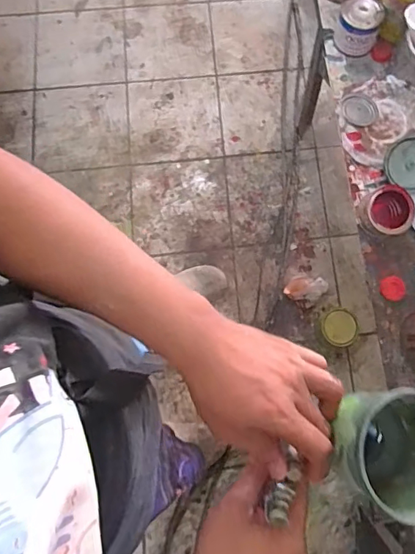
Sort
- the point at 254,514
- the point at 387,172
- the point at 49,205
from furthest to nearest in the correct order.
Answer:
the point at 387,172
the point at 254,514
the point at 49,205

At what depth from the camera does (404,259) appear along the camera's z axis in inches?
28.58

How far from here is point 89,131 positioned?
155.5cm

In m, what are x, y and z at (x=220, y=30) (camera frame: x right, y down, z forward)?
(0.052, -0.868, 1.550)

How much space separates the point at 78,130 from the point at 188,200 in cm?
44.1

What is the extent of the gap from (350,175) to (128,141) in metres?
0.97

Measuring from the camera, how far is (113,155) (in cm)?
153.2

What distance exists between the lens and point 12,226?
369 millimetres

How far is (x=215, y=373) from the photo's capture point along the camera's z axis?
1.219 feet

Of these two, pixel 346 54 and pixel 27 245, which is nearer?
pixel 27 245

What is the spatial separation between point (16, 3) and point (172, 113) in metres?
0.77

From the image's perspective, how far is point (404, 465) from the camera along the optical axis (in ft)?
1.32

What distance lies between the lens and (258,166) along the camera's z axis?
1464 mm

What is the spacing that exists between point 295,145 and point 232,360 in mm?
1239

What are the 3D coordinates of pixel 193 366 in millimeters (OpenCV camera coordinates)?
(-7, 62, 376)

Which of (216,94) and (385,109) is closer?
(385,109)

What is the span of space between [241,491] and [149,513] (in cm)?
24.3

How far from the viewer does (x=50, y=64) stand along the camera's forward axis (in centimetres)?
156.8

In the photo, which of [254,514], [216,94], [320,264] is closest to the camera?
[254,514]

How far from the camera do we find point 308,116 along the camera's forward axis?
1.38 metres

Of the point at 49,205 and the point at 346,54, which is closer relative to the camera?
the point at 49,205

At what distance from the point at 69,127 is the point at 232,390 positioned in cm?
140.4

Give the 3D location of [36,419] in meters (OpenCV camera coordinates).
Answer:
(-0.103, 0.084, 0.334)
